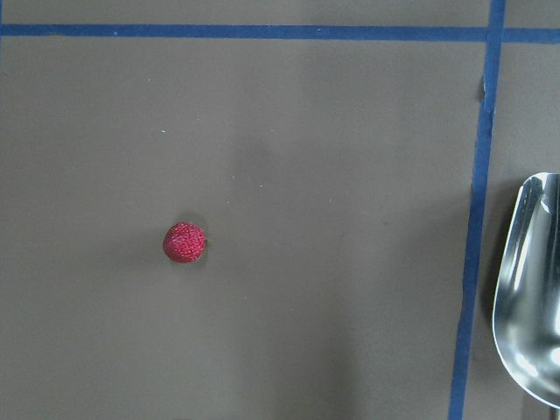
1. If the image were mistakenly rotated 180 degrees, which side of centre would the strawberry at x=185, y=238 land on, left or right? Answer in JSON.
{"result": "right"}
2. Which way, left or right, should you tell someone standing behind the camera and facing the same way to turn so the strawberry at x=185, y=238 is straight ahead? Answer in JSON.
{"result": "left"}
